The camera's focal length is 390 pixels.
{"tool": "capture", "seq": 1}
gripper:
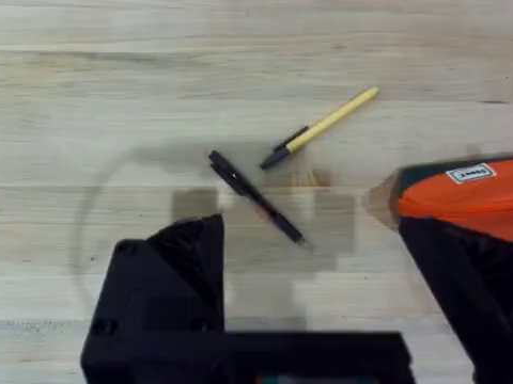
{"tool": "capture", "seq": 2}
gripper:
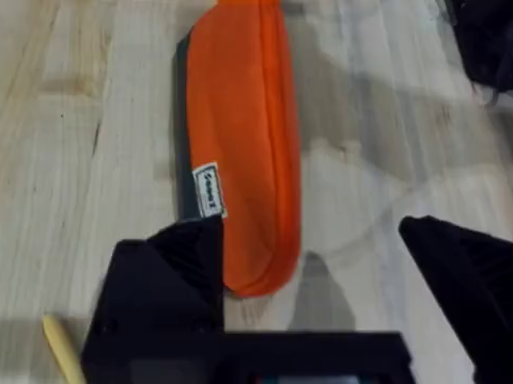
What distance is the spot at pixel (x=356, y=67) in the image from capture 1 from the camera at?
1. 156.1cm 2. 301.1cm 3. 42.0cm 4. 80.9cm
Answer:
3. 42.0cm
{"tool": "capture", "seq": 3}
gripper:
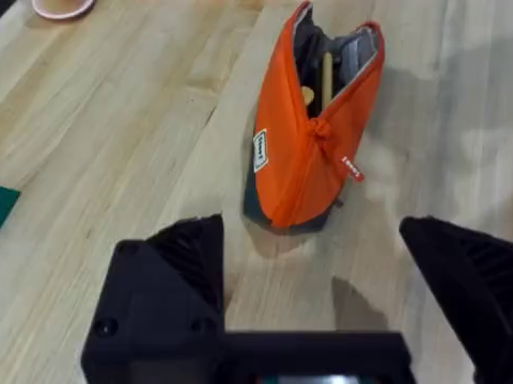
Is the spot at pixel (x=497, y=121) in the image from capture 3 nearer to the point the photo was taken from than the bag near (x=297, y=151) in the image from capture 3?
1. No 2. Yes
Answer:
1. No
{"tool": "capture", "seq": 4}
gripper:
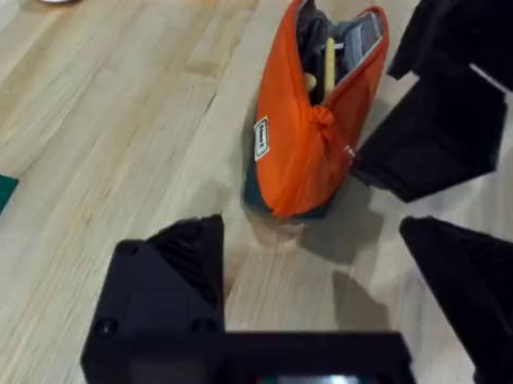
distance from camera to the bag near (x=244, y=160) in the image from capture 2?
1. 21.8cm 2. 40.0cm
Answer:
1. 21.8cm
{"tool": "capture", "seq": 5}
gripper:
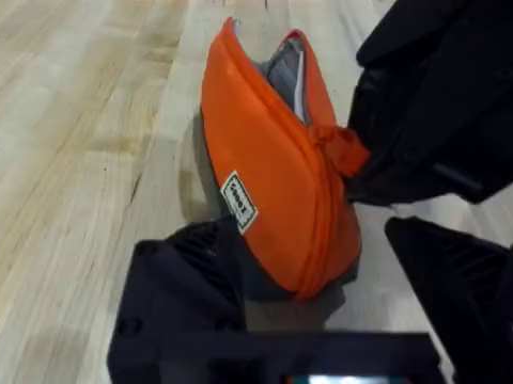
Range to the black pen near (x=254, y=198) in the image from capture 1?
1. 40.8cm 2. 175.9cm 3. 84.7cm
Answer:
1. 40.8cm
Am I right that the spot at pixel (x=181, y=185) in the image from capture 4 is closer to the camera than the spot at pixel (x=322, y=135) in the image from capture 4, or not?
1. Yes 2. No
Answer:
2. No
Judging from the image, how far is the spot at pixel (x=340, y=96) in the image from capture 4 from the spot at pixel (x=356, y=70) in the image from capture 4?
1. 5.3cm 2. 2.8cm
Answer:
2. 2.8cm
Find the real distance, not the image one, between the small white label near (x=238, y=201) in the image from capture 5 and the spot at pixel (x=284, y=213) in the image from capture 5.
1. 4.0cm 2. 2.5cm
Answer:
1. 4.0cm
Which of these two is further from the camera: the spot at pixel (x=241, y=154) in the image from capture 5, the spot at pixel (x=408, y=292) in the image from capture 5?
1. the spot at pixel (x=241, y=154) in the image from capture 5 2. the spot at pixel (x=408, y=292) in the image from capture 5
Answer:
2. the spot at pixel (x=408, y=292) in the image from capture 5
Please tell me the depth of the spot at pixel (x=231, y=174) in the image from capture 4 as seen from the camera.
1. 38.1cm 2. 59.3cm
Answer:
1. 38.1cm
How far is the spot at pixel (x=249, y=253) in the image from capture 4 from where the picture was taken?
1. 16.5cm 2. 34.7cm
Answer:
2. 34.7cm
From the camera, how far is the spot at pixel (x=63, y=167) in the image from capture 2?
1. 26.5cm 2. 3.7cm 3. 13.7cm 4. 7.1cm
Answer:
1. 26.5cm
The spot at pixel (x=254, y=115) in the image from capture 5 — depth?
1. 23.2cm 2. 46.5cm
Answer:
1. 23.2cm
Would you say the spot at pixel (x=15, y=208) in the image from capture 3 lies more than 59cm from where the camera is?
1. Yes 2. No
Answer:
2. No
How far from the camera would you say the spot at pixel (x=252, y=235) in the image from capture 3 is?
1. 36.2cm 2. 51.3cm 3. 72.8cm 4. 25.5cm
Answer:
1. 36.2cm
